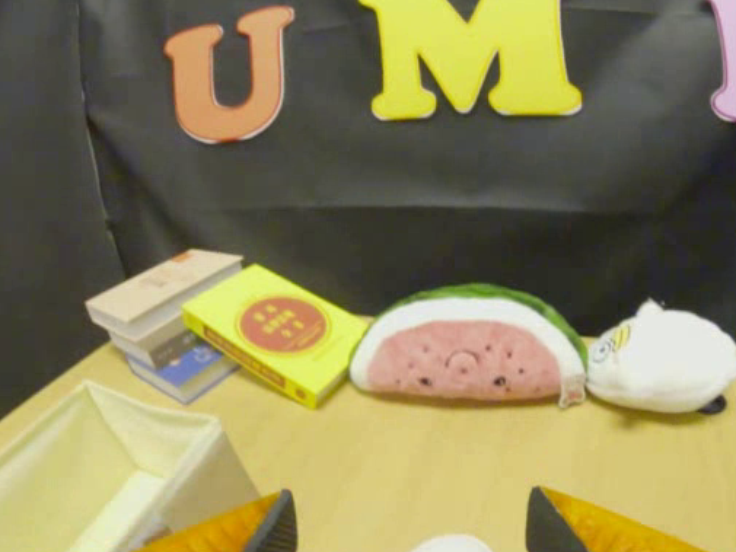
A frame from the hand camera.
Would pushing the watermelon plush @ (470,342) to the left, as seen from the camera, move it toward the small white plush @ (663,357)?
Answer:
No
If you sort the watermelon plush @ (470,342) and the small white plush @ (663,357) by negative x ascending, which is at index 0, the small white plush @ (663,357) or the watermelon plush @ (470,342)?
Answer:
The small white plush
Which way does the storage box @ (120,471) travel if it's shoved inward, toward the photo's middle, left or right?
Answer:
Right
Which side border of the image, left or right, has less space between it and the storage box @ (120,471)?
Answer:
Left
